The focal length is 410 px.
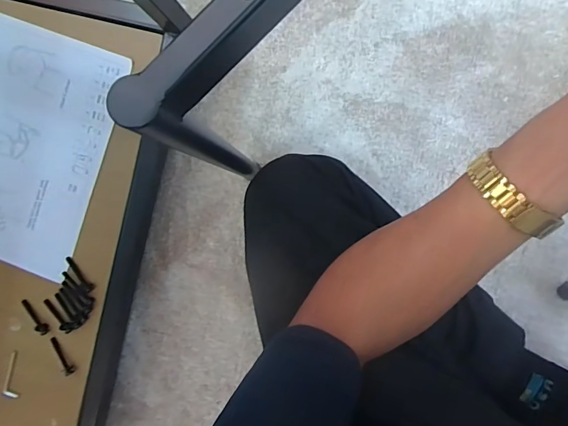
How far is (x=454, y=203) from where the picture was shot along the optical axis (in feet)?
0.973

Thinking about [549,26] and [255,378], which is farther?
[549,26]

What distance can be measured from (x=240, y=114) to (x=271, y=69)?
7.3 centimetres

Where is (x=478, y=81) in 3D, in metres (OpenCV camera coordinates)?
(0.245, -0.166, 0.521)

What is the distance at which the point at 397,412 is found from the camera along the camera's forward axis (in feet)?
1.238

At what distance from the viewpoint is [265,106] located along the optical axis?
0.557m

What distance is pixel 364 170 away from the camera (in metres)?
0.547

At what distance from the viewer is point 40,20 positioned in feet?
2.628

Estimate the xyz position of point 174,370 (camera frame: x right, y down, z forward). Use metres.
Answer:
(-0.155, 0.222, 0.585)

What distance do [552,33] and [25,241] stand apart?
2.317ft

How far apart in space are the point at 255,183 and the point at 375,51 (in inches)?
9.44

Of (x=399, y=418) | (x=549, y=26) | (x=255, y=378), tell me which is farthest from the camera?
(x=549, y=26)

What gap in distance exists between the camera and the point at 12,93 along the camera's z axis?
1.660 feet

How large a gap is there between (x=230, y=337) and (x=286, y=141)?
282 mm

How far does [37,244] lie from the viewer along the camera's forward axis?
539 mm

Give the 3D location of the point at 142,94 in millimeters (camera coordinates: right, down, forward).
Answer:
(-56, -47, 163)

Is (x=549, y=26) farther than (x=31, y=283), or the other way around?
(x=31, y=283)

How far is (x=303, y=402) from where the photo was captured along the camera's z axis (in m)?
0.329

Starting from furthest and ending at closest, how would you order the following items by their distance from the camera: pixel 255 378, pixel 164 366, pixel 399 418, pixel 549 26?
pixel 164 366 → pixel 549 26 → pixel 399 418 → pixel 255 378

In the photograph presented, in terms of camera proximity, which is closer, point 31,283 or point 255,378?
point 255,378

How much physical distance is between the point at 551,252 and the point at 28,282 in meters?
0.705

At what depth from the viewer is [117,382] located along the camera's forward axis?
58.5cm

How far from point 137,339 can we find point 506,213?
1.653 ft
